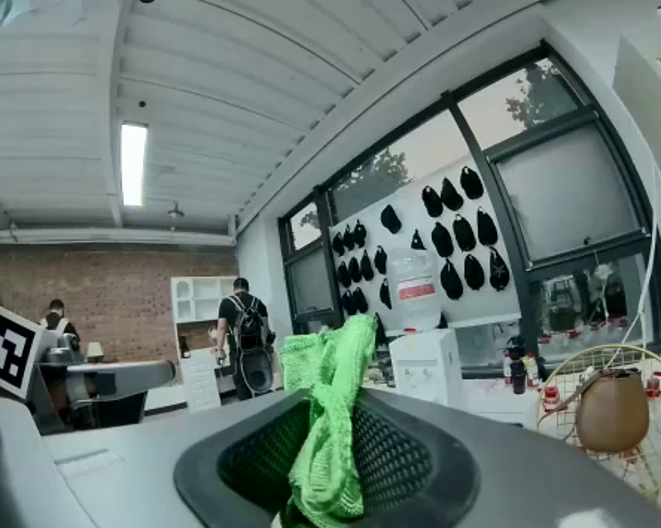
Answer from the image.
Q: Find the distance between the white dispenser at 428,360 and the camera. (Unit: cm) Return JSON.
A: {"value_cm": 102.7}
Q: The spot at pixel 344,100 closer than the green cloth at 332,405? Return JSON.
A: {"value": false}
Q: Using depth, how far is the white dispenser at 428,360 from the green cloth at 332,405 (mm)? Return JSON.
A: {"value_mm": 1151}
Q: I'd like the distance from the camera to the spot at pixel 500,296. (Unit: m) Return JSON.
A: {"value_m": 1.317}
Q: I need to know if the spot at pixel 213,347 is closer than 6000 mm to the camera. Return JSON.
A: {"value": true}
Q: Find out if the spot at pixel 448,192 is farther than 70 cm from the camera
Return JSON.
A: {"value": true}
